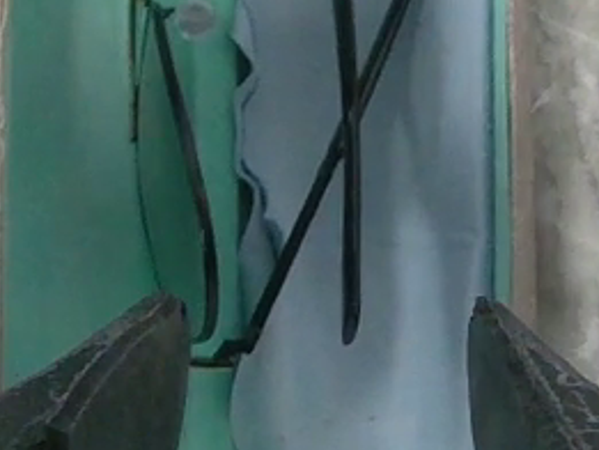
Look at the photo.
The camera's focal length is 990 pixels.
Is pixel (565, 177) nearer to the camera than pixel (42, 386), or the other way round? Should be pixel (42, 386).
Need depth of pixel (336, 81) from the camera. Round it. I'd estimate 0.20 meters.
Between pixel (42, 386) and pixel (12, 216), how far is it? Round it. Just about 0.05 meters.
